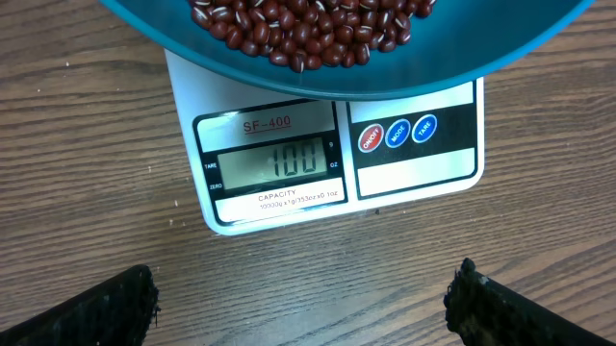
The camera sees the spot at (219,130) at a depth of 5.8 in.
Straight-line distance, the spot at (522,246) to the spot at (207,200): 7.6 in.
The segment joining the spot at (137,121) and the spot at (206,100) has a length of 1.8 in.
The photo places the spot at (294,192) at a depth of 6.3 in.
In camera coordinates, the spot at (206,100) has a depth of 5.7 in.
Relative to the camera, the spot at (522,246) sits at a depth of 7.7 in.
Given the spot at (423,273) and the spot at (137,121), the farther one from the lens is the spot at (423,273).
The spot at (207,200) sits 6.1 in from the camera.
